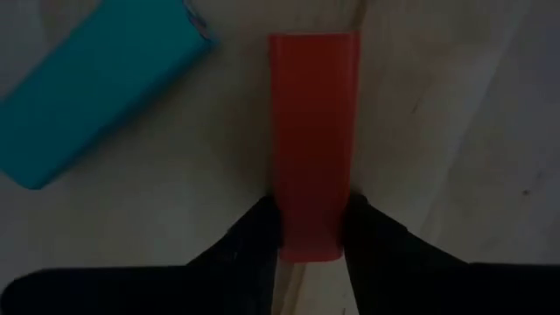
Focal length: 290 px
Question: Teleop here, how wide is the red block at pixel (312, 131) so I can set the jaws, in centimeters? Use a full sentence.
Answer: The physical width of the red block at pixel (312, 131) comes out to 2.4 centimeters.

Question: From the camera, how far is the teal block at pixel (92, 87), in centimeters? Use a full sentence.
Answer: The estimated depth of the teal block at pixel (92, 87) from the camera is 6.9 centimeters.

